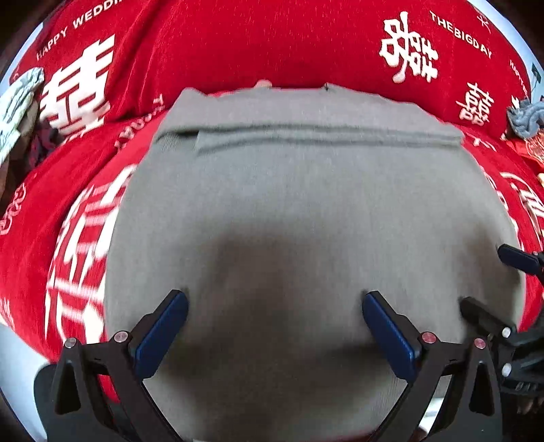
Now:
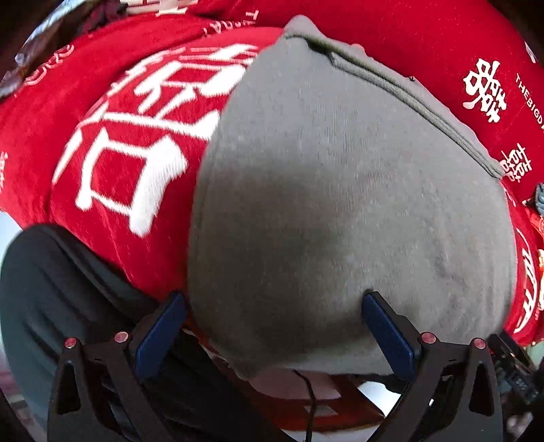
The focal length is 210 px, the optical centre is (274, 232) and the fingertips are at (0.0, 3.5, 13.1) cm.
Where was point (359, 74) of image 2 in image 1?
[227, 143]
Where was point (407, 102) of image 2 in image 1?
[293, 140]
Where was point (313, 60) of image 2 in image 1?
[180, 155]
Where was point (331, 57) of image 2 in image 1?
[196, 141]
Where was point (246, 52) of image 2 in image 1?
[126, 181]
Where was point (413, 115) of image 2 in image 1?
[307, 150]
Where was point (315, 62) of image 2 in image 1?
[182, 157]
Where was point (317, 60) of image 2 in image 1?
[184, 152]
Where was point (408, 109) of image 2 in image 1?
[297, 147]
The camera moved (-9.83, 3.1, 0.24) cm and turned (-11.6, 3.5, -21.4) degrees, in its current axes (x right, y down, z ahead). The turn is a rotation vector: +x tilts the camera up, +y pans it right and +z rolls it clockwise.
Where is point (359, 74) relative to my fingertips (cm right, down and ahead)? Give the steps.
In image 1: (227, 143)
Lens distortion: too large to triangulate
Estimated depth ~ 15.0 cm
Right of the camera ~ 8.4 cm
Down from the camera ~ -15.5 cm
From the fingertips = (right, down, depth) - fingertips = (8.4, -15.5, 15.0) - (0.0, 3.5, 13.1) = (8.4, -19.0, 1.9) cm
Between the fingers? no
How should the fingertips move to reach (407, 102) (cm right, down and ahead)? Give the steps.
In image 1: (293, 140)
Lens distortion: too large to triangulate
Estimated depth ~ 15.6 cm
Right of the camera ~ 14.0 cm
Down from the camera ~ -13.6 cm
From the fingertips = (right, down, depth) - fingertips = (14.0, -13.6, 15.6) - (0.0, 3.5, 13.1) = (14.0, -17.1, 2.5) cm
Between the fingers? no
